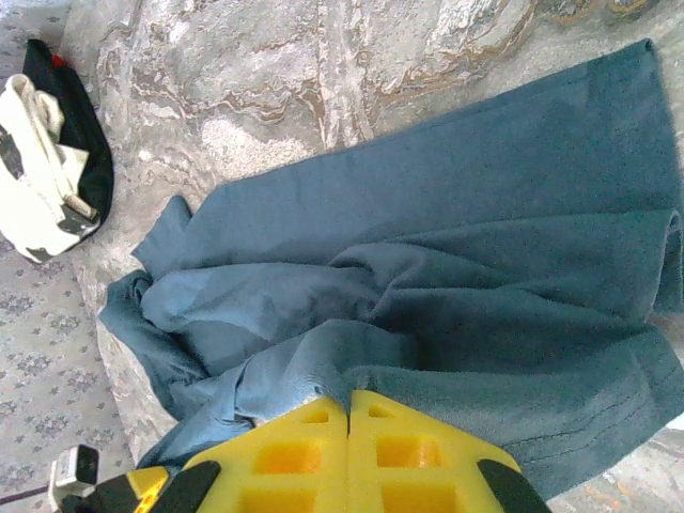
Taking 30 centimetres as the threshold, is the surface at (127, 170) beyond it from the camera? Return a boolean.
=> true
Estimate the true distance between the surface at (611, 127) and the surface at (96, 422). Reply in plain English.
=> The actual distance between the surface at (611, 127) and the surface at (96, 422) is close to 93.2 centimetres.
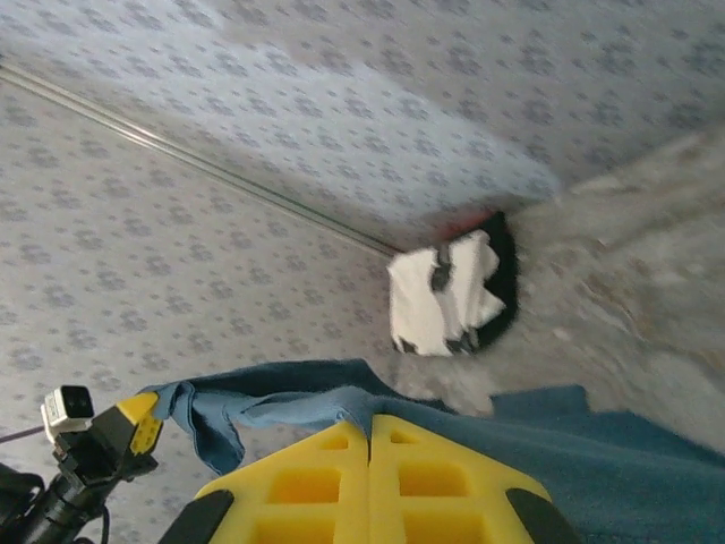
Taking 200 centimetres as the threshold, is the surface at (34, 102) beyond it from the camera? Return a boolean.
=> false
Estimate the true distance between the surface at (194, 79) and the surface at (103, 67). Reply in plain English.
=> The actual distance between the surface at (194, 79) and the surface at (103, 67) is close to 16.7 centimetres.
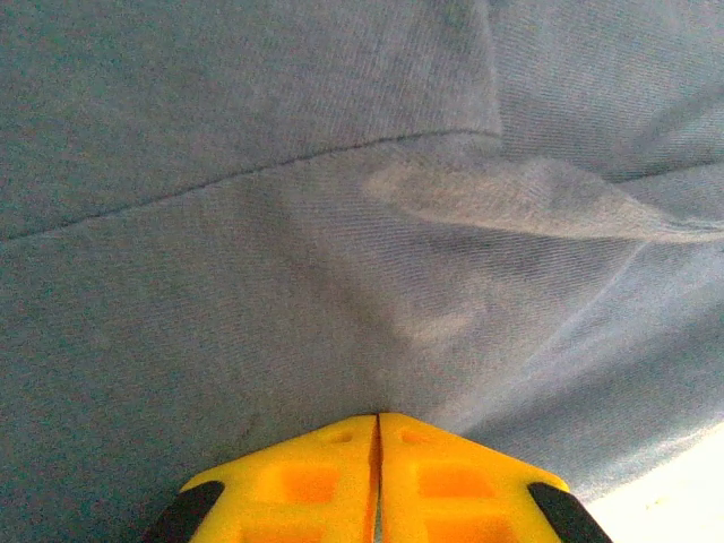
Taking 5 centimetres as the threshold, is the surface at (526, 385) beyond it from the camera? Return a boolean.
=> true
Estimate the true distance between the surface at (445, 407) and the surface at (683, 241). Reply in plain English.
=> The actual distance between the surface at (445, 407) and the surface at (683, 241) is close to 7.8 centimetres.
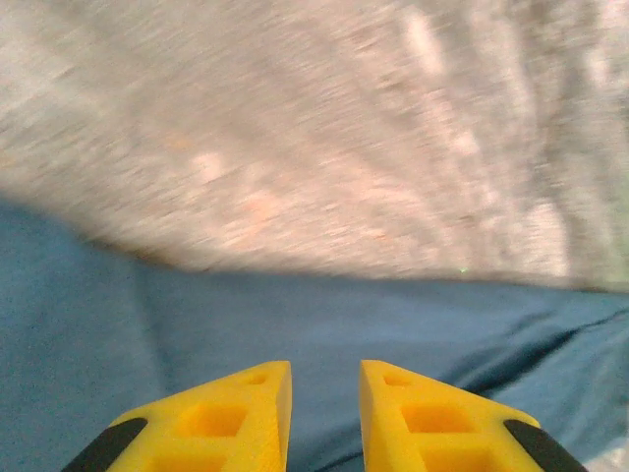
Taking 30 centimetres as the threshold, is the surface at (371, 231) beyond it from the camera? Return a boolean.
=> false
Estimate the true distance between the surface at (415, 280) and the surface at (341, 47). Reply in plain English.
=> The actual distance between the surface at (415, 280) and the surface at (341, 47) is close to 11.9 centimetres.
